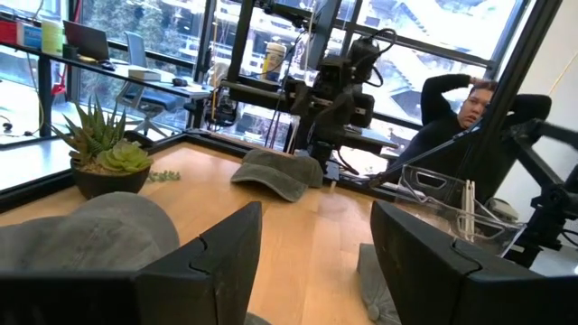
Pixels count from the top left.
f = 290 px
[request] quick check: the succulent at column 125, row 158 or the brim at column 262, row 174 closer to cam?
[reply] The succulent
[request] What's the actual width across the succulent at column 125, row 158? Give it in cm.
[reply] About 5.7 centimeters
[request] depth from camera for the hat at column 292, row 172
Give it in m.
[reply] About 0.675 meters
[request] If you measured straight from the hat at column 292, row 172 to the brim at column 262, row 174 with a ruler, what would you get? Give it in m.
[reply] About 0.080 meters
